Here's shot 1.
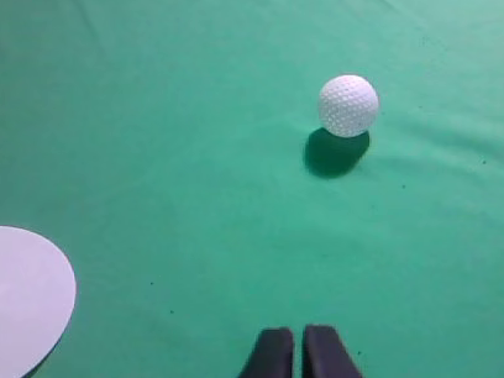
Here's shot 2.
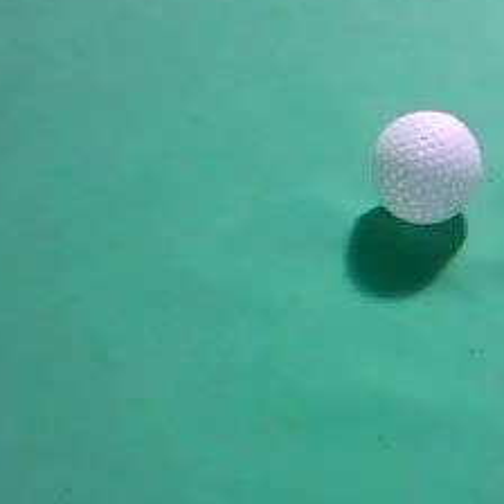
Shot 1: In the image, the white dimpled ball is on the right.
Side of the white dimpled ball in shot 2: right.
